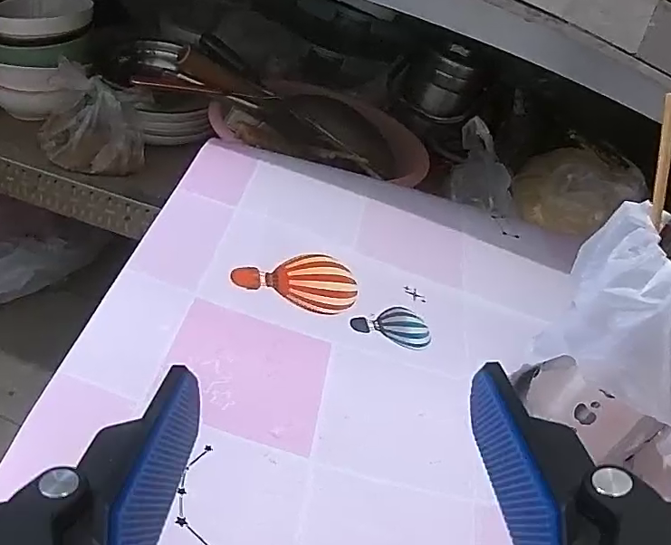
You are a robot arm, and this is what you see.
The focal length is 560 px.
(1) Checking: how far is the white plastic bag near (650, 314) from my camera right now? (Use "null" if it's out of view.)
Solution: I'd say 25.7cm.
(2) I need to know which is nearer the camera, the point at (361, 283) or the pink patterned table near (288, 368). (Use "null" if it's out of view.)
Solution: The pink patterned table near (288, 368) is in front.
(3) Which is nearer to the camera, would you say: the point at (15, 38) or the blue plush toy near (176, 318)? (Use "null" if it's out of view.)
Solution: null
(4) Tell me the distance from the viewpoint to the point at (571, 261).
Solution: I'd estimate 55.8cm.
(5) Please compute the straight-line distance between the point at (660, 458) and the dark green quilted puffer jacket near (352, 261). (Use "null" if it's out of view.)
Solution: null
